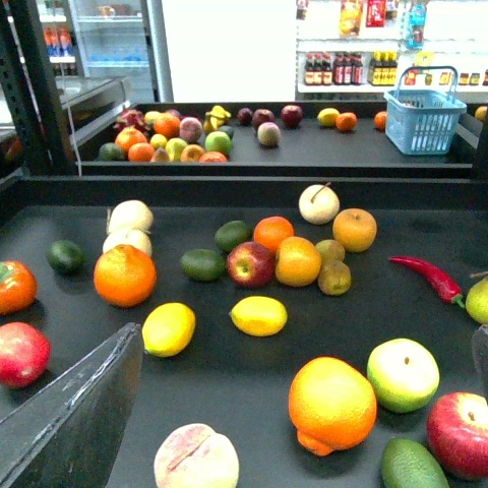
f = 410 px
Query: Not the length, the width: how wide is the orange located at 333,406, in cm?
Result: Somewhere near 10 cm.
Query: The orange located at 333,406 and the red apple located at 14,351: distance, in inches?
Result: I get 16 in.
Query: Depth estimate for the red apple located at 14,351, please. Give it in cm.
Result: It's about 50 cm away.
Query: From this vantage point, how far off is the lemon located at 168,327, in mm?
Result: Looks like 580 mm.
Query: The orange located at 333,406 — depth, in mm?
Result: Around 434 mm.
